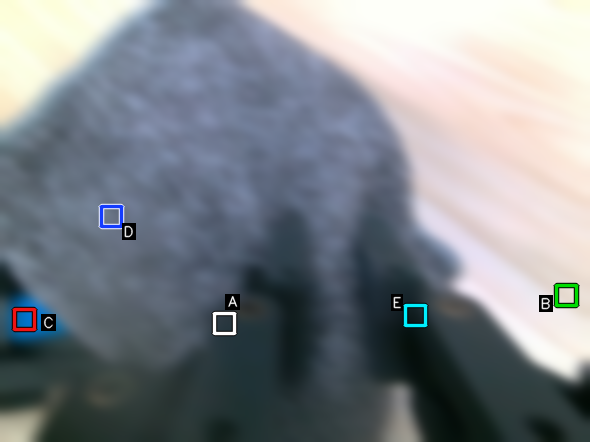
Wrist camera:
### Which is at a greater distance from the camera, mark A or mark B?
mark B

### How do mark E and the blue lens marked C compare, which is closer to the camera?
mark E

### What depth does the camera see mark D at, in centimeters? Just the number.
10.2

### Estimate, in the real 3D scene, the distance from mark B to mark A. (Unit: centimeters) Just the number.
12.7

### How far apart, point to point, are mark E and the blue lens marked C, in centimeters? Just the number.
12.6

